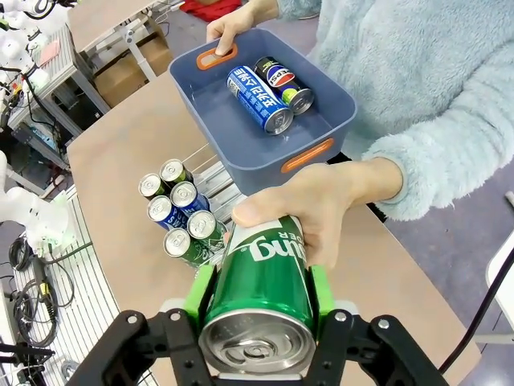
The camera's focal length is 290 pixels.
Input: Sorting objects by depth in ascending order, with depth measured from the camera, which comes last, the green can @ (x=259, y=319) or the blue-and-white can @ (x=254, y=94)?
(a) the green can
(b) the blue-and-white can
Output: b
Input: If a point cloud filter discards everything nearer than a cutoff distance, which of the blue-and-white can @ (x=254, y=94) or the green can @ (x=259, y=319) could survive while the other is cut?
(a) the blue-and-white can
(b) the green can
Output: a
